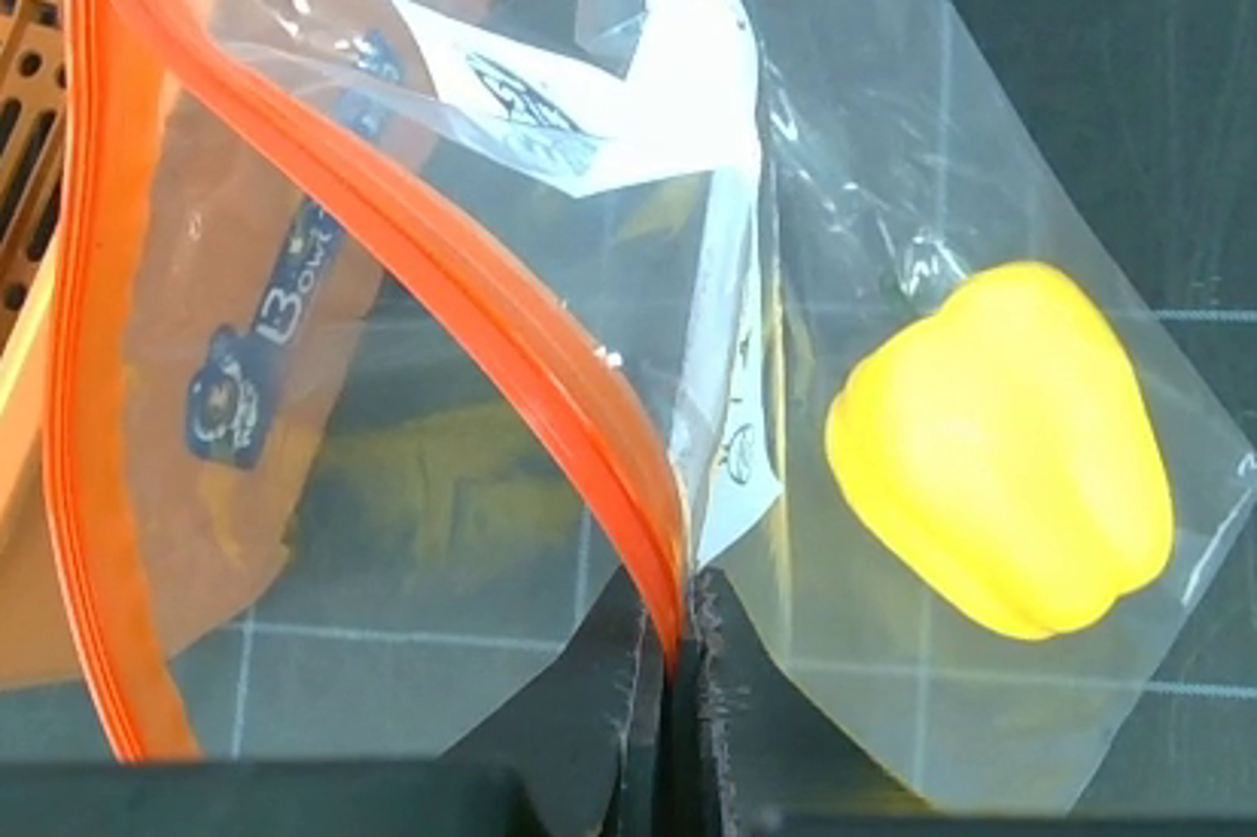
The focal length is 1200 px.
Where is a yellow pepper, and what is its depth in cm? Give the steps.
Location: (987, 439)
Edges: (912, 326), (1118, 597)
Apparent span = √((1118 − 912)² + (597 − 326)²) = 340 px
Actual span ≈ 8.4 cm
Depth = focal length × actual span / apparent span = 1200 × 8.4 / 340 = 29.6 cm
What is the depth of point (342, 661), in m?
0.376
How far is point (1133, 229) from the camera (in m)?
0.357
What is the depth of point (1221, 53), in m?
0.360
